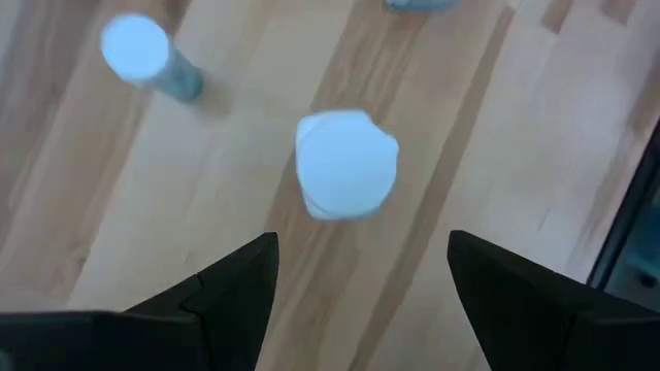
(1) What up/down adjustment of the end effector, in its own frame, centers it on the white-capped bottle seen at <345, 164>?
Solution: That's 2.1 centimetres up, gripper frame.
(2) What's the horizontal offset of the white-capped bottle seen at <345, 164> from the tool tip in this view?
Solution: Should be 0.5 centimetres to the left.
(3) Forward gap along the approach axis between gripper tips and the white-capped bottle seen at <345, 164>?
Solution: Looks like 2.6 centimetres.
